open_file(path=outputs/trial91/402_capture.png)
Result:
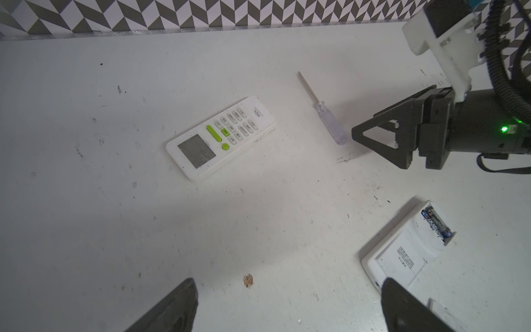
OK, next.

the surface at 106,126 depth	23.1 cm
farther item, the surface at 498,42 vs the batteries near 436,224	the batteries near 436,224
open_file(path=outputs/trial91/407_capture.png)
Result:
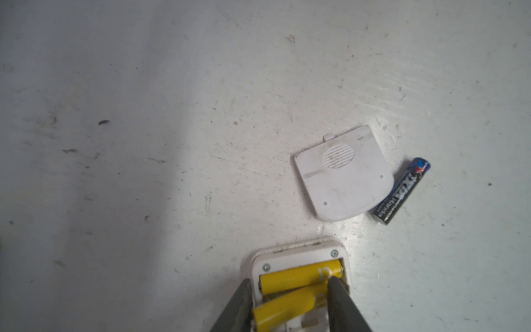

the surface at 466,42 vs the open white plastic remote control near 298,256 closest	the open white plastic remote control near 298,256
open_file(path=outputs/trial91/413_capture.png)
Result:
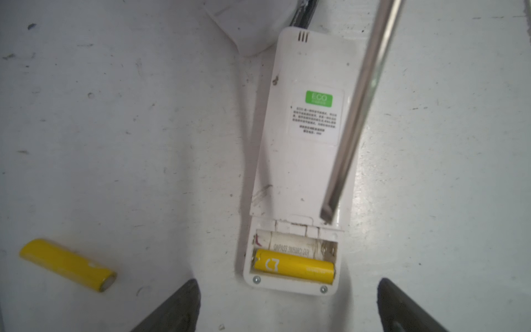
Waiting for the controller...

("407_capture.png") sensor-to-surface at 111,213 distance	9.6 cm
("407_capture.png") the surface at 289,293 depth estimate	8.7 cm
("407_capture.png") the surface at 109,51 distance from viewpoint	9.5 cm
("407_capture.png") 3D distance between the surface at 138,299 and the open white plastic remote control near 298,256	8.8 cm
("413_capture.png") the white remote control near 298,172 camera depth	10.1 cm
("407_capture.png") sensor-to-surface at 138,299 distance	9.8 cm
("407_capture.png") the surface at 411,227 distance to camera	11.3 cm
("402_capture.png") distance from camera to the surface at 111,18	29.1 cm
